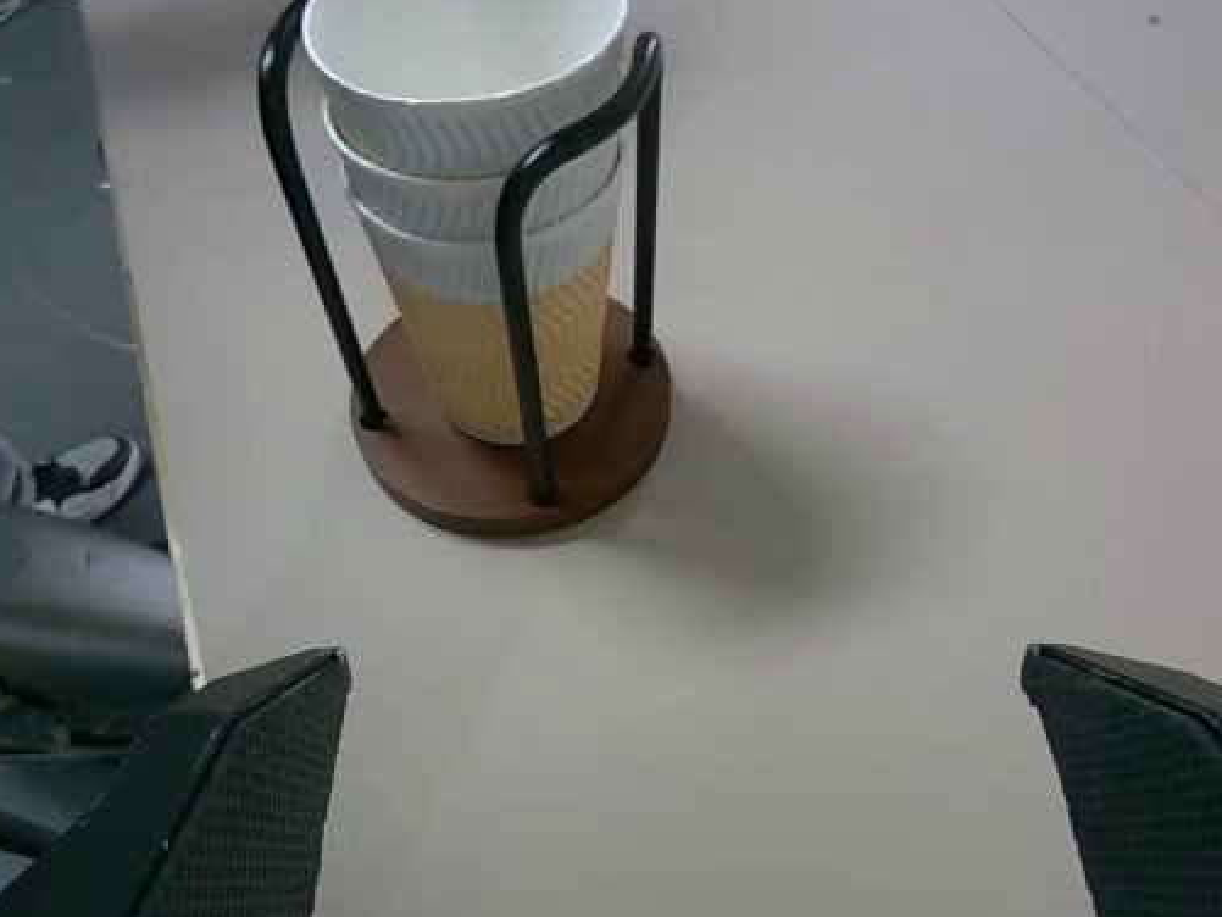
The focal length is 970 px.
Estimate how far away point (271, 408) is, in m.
0.317
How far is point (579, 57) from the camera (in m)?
0.215
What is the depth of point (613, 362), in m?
0.311
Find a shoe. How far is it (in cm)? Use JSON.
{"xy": [91, 479], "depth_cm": 119.6}
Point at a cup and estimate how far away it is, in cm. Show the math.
Pixel: (454, 103)
Edges: (325, 85), (615, 85)
Size in pixels = 615 − 325 = 290 px
True size ≈ 6.0 cm
Depth = focal length × true size ÷ size in pixels = 970 × 6.0 ÷ 290 = 20.1 cm
